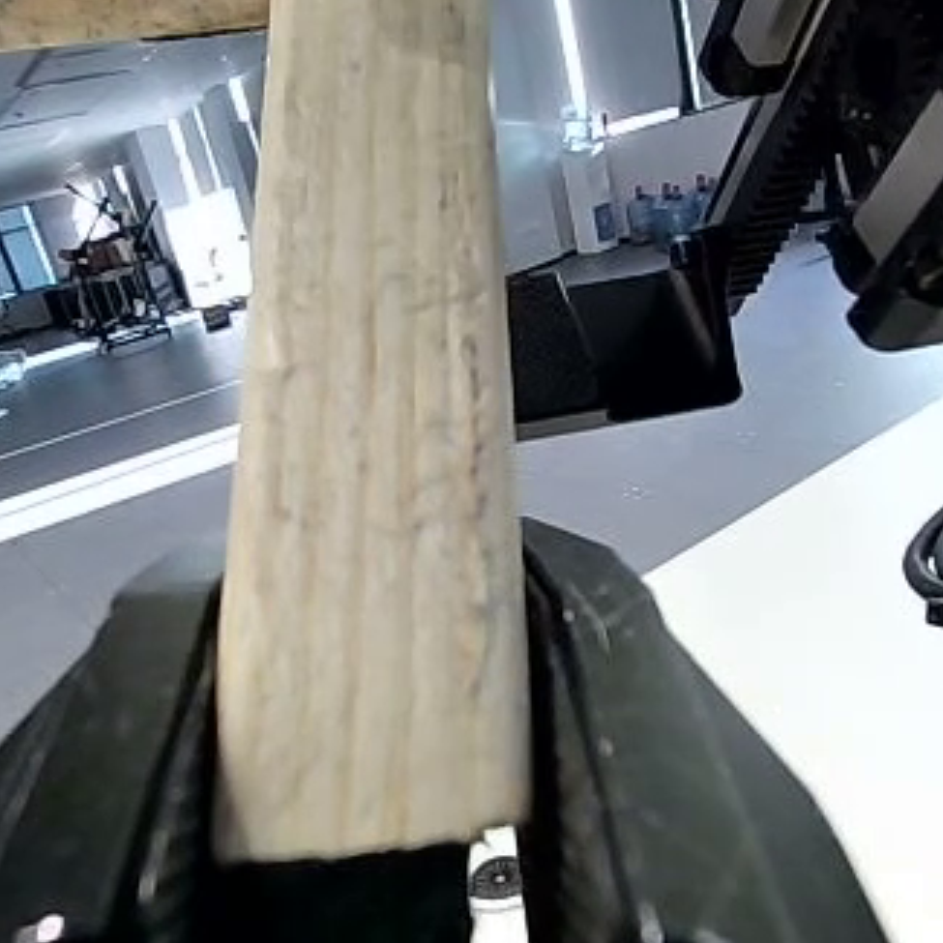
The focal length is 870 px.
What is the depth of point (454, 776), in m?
0.06
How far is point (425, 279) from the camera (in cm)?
8.1
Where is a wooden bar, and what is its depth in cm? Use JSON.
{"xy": [369, 631], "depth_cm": 6.8}
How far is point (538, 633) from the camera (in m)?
0.07
